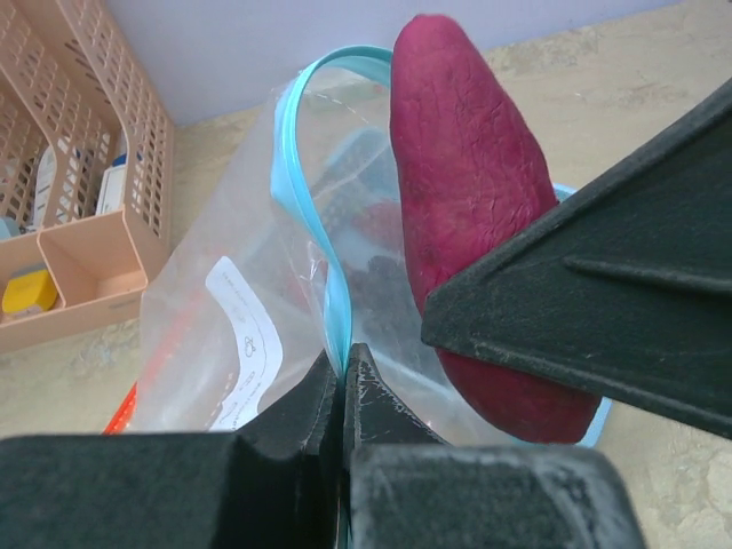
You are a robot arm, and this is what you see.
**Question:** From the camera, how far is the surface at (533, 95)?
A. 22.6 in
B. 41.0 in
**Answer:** A.

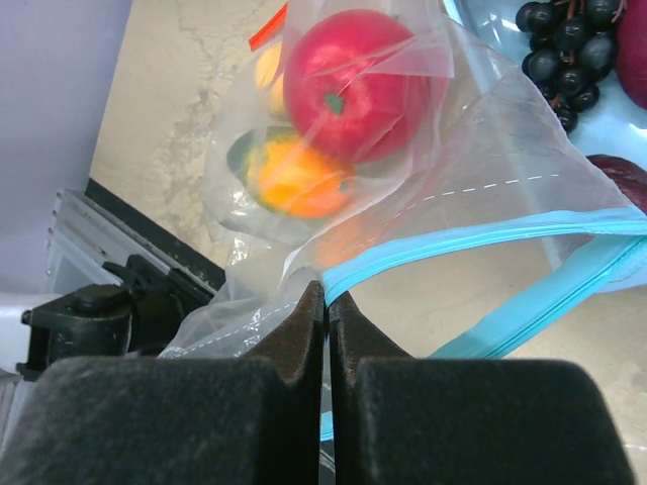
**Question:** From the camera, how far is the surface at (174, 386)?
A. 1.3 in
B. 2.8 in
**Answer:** A.

